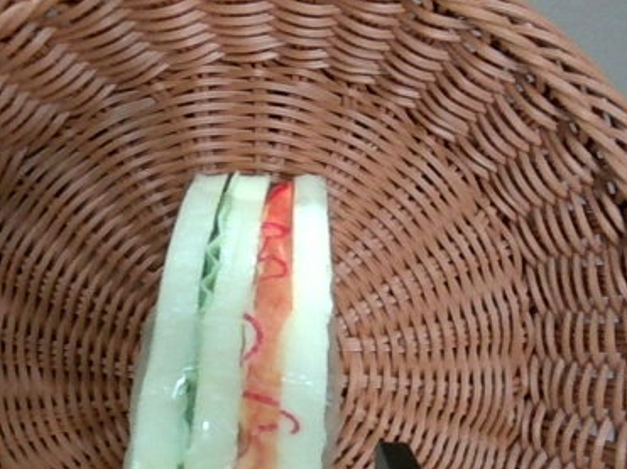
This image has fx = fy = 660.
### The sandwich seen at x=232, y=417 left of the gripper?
No.

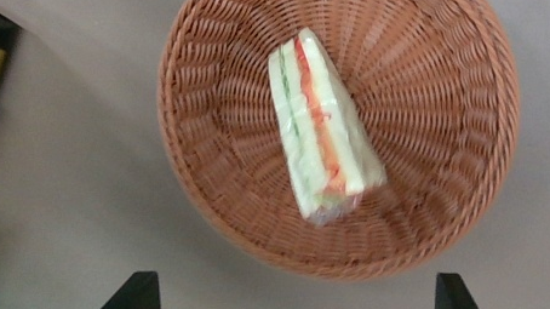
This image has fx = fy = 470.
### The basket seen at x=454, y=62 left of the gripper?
No.

